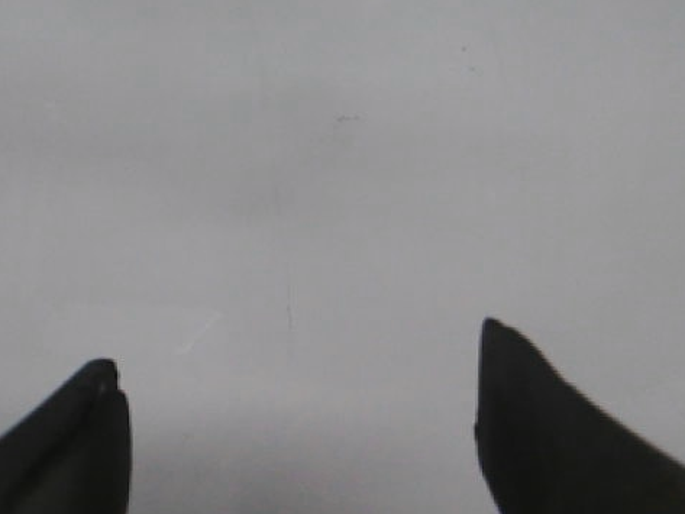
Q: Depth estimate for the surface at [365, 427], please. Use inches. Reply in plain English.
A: The z-distance from the camera to the surface at [365, 427] is 14.4 in.
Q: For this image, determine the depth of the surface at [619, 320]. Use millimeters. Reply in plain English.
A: The distance between the lens and the surface at [619, 320] is 339 mm.
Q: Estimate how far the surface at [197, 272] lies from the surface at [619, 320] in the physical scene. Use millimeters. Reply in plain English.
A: The actual distance between the surface at [619, 320] and the surface at [197, 272] is close to 193 mm.
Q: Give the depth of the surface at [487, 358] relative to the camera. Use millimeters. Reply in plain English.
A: Measured from the camera, the surface at [487, 358] is 115 mm away.
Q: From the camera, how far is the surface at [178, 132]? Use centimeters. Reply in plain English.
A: The surface at [178, 132] lies at roughly 29.4 cm from the camera.
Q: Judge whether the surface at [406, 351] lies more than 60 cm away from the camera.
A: no
